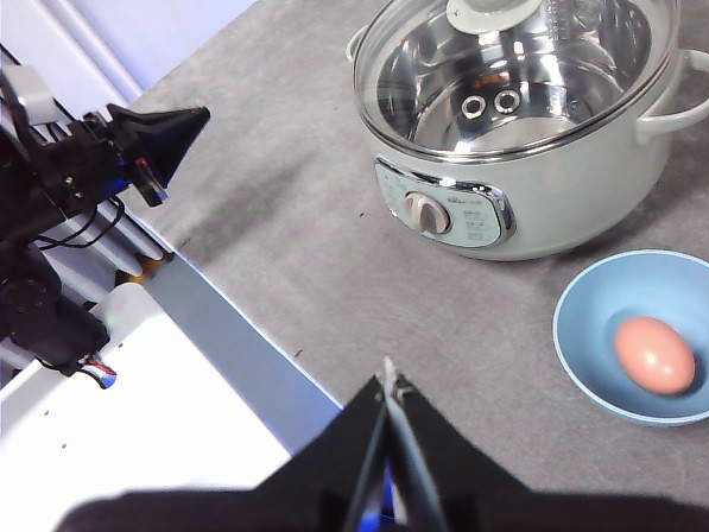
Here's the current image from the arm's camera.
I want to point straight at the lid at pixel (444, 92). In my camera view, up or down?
up
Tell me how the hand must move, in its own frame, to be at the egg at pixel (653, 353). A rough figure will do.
0.17 m right, 0.10 m down, 0.20 m forward
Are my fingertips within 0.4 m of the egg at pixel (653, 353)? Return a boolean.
true
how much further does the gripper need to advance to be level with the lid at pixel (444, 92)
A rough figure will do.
0.40 m
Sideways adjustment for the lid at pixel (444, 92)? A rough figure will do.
0.05 m right
